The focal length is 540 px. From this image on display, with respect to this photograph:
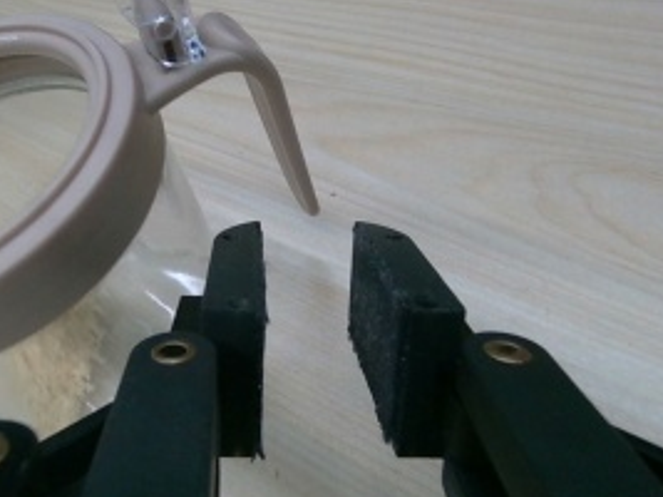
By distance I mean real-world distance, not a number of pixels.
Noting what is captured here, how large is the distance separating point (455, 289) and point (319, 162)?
0.070 meters

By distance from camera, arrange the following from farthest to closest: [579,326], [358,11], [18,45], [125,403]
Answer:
[358,11] > [579,326] > [18,45] > [125,403]

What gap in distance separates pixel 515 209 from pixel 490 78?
64 mm

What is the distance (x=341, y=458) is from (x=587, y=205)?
110 millimetres

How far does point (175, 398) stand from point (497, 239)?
5.36 inches

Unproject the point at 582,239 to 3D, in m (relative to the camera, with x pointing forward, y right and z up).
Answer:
(0.175, 0.075, 0.003)

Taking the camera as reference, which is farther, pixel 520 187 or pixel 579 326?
pixel 520 187

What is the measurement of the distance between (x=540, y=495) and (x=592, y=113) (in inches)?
7.02

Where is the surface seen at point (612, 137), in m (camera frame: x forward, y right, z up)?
(0.195, 0.094, 0.038)

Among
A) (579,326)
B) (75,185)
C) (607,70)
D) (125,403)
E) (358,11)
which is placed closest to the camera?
(125,403)

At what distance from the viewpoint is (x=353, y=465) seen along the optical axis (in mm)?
145

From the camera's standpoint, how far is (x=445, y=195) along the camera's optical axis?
0.189 m

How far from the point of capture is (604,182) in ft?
0.608

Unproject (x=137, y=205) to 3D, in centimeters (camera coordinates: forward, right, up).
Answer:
(9.1, -3.4, 0.8)

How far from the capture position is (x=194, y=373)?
2.65 inches

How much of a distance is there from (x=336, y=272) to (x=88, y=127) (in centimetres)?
10.3

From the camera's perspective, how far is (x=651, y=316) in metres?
0.160

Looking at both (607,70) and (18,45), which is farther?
(607,70)

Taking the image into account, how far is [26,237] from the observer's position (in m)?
0.076

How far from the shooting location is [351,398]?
0.506 ft

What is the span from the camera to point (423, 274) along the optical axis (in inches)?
3.47

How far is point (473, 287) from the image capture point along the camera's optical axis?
169 mm
